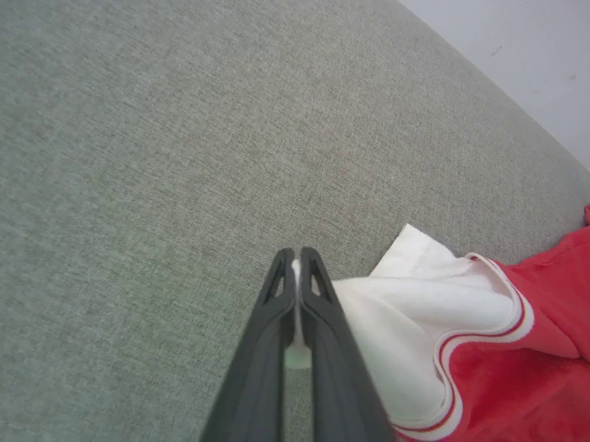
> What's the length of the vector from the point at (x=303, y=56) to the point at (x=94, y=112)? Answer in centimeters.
12.6
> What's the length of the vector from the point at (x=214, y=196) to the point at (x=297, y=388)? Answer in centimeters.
9.8
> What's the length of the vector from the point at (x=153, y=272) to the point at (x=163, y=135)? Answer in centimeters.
6.4
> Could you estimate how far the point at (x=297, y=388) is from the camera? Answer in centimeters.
14.1
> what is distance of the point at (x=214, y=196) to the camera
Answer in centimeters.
14.6
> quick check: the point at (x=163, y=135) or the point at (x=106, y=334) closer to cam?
point at (x=106, y=334)
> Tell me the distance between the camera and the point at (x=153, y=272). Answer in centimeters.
13.0
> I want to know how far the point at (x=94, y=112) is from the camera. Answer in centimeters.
13.7
